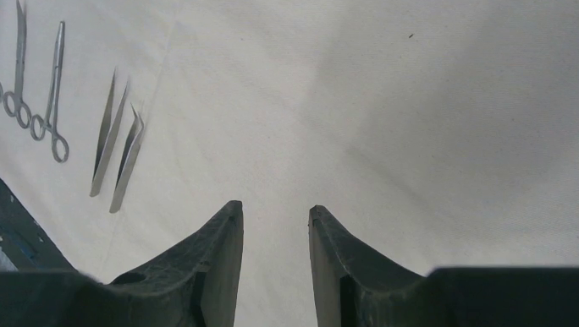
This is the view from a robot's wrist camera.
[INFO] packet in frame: false
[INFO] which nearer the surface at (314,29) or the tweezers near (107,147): the surface at (314,29)
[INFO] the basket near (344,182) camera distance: basket not found
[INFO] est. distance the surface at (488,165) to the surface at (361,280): 14.5 centimetres
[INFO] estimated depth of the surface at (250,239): 27.2 centimetres
